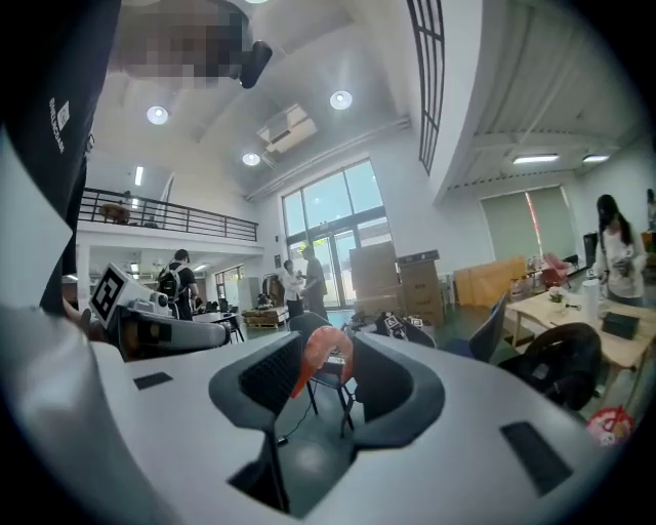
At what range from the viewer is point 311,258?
106.17 inches

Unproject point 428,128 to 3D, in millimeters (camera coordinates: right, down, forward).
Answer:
(1821, -2368, 2017)

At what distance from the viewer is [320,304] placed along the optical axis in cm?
252.6

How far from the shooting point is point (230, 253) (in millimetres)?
4332

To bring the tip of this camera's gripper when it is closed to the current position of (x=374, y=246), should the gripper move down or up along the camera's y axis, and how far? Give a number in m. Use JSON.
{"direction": "up", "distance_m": 0.250}

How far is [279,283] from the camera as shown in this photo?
4559mm

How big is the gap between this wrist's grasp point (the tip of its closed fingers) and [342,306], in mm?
4531

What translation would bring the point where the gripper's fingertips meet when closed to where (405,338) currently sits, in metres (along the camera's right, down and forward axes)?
(0.393, 0.355, 0.576)

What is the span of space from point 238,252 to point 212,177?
2.558 metres

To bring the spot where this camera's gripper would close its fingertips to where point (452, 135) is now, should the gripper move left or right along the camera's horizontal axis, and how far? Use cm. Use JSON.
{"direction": "right", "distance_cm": 151.1}

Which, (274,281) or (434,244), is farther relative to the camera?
(274,281)

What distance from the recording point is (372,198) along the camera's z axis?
4.093 meters

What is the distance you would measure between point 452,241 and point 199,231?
642.5 centimetres

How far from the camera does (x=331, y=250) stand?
4646 millimetres

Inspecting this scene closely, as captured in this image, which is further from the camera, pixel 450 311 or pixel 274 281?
pixel 274 281

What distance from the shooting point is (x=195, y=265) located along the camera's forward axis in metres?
4.498

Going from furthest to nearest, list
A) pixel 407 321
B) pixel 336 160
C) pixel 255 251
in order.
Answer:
pixel 255 251
pixel 336 160
pixel 407 321

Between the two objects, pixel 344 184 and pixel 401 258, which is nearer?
pixel 401 258

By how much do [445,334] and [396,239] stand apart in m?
2.393

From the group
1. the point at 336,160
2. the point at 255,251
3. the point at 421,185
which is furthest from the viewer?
the point at 255,251

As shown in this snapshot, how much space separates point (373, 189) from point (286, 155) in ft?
9.794

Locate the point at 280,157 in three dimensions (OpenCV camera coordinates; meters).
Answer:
(-1.588, -3.290, 4.382)

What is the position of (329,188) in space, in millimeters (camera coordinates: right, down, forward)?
(13, -2258, 4705)

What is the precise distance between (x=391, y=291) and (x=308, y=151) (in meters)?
4.542

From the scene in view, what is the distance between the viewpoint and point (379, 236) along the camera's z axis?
4046 millimetres

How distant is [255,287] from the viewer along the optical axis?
4.821m

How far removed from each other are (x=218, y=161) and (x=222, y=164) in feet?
0.576
